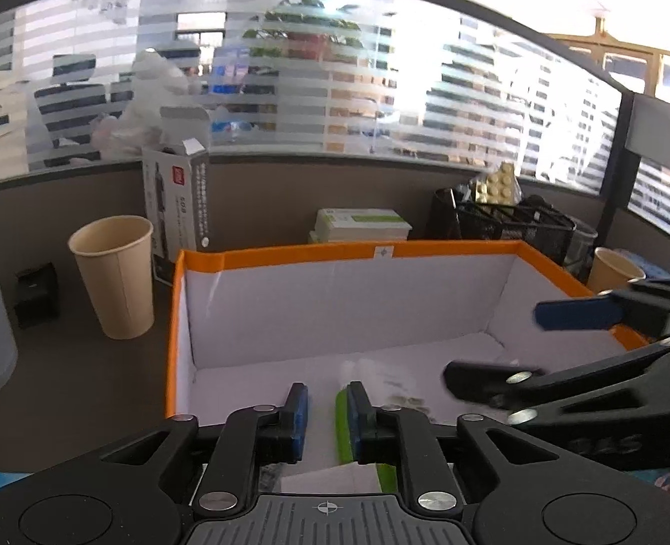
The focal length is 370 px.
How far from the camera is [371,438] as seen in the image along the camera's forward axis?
9.0cm

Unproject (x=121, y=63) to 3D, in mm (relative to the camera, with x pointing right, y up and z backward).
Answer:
(-207, 210, -283)

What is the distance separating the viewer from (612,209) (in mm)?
544

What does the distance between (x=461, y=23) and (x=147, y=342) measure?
0.477m

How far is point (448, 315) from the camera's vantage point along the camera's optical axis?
317 millimetres

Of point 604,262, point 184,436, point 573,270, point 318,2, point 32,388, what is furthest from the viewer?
point 573,270

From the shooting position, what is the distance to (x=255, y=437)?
8.0 centimetres

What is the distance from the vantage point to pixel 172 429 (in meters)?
0.081

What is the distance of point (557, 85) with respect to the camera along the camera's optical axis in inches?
16.62

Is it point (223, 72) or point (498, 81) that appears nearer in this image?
point (223, 72)

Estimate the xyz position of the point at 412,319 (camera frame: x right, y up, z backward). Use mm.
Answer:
(64, -38, -304)

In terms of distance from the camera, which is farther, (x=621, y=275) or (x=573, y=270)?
(x=573, y=270)

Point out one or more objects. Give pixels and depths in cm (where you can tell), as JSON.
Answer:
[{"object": "orange-rimmed white box", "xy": [453, 248], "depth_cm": 28.3}, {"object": "black mesh organiser", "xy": [514, 226]}, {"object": "tall dark carton", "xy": [178, 206], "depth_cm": 30.8}]

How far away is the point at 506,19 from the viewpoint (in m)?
0.358

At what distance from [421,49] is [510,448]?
16.26 inches

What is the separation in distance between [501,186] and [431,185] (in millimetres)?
104

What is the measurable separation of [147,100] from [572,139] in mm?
577

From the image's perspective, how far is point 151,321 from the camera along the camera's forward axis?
0.312 metres
